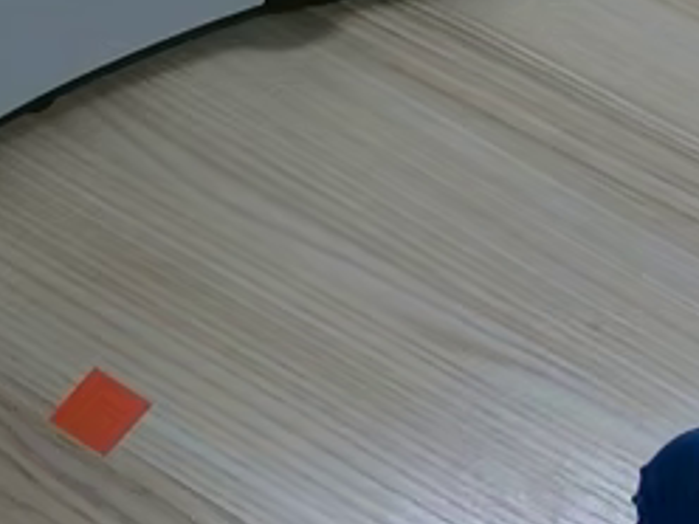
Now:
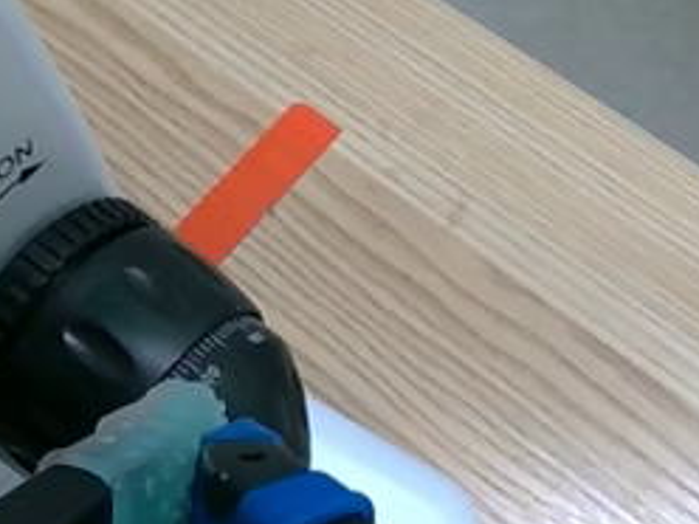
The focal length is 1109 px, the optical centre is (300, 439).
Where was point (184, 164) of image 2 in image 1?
out of view
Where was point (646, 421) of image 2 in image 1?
out of view
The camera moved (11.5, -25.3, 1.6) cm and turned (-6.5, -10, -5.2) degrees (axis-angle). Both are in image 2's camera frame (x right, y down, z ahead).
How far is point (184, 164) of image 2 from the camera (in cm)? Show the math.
Same point in image 1: out of view, so can't triangulate
Depth ≈ 38.9 cm
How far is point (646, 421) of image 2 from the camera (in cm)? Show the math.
Same point in image 1: out of view, so can't triangulate
Depth ≈ 36.1 cm
